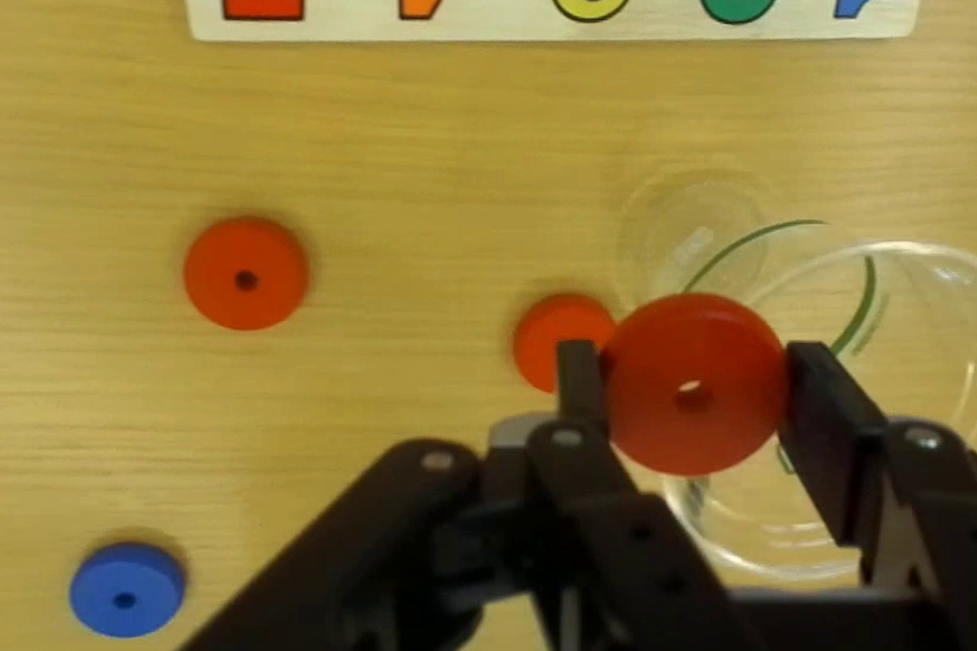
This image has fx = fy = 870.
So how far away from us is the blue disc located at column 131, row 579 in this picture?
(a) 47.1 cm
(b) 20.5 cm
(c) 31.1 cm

c

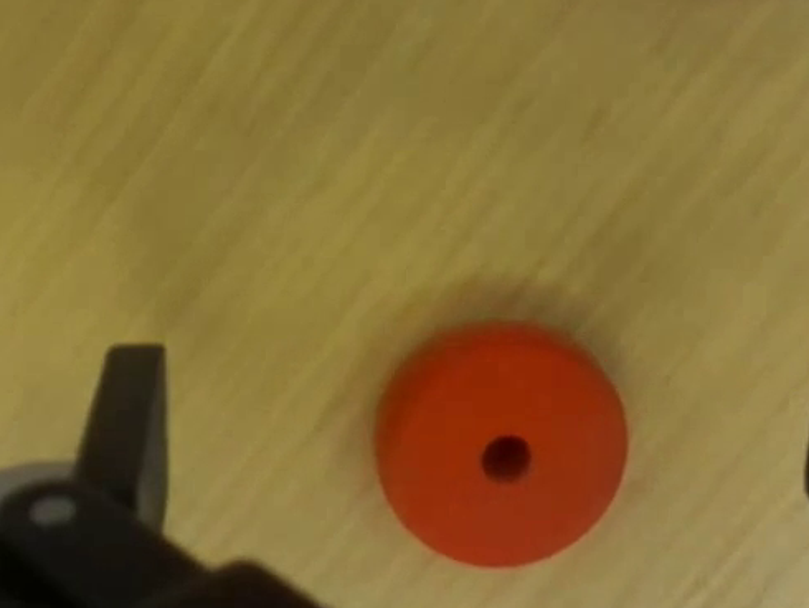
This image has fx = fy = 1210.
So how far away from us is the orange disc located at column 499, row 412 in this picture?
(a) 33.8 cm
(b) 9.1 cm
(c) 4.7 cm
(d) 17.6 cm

d

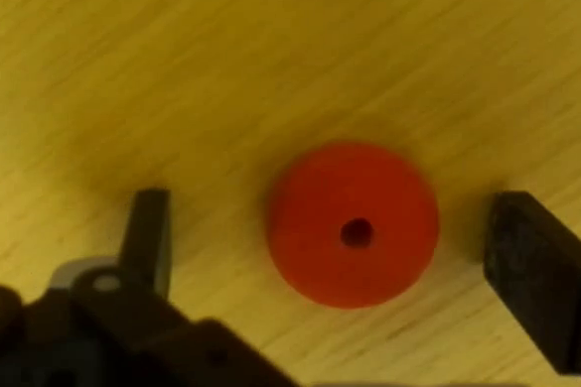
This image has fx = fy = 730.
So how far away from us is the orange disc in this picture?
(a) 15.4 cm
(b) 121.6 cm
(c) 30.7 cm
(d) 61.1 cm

a

